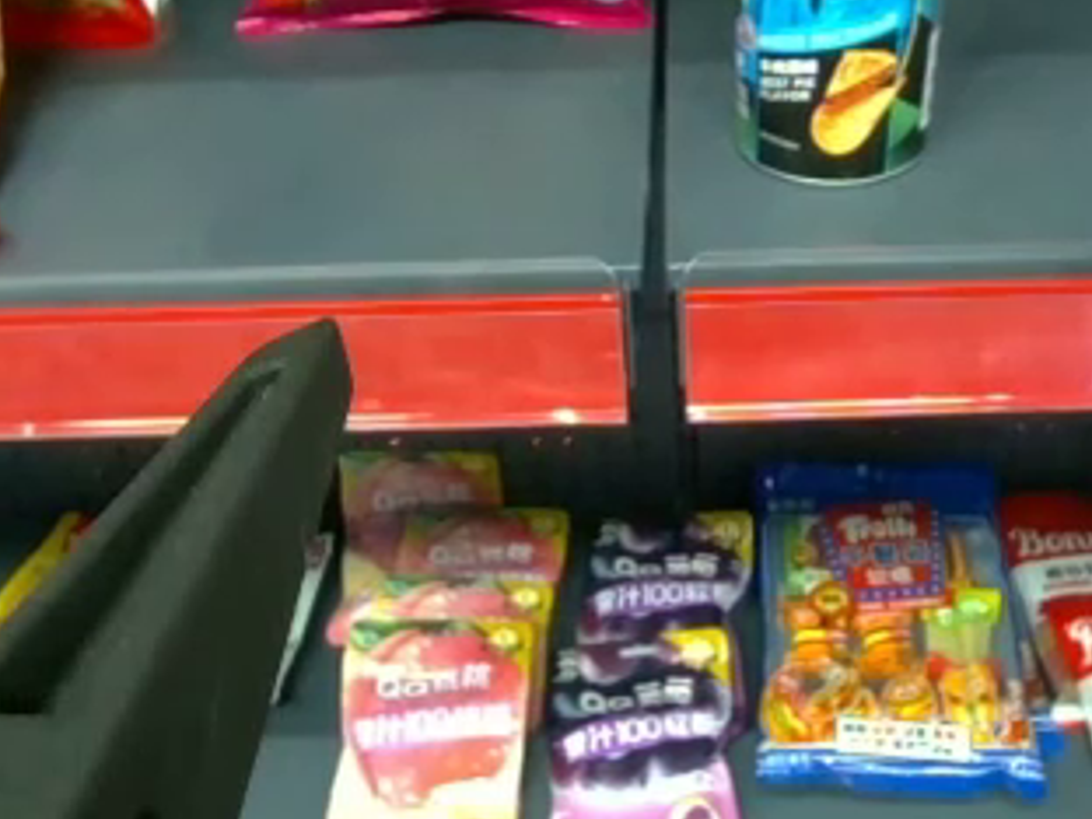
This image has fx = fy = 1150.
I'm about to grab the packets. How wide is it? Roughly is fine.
16 centimeters
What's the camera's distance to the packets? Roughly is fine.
70 centimeters
